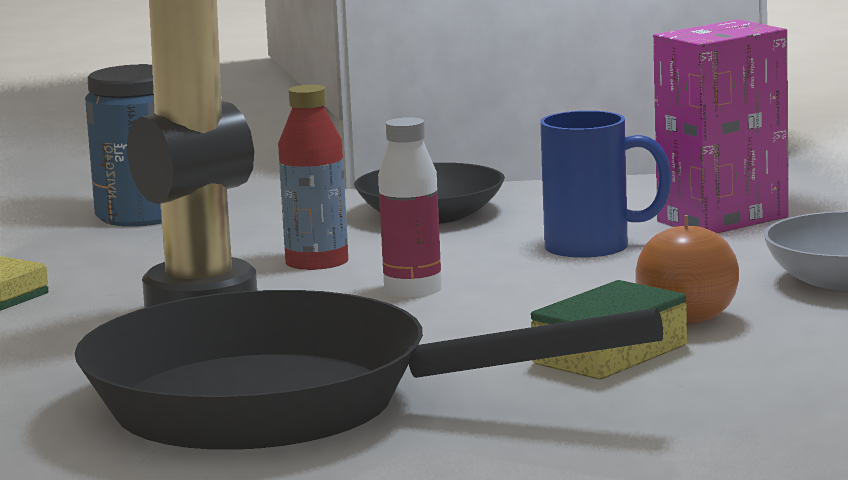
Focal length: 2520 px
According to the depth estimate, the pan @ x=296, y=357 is 6.0 feet from the camera.
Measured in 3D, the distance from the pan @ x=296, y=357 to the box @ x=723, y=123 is 1.5 feet.
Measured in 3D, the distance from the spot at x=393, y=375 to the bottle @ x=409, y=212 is 1.0 feet.
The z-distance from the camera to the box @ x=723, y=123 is 6.9 feet.
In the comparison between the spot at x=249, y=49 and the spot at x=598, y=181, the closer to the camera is the spot at x=598, y=181.
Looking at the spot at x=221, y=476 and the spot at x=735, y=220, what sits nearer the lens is the spot at x=221, y=476.
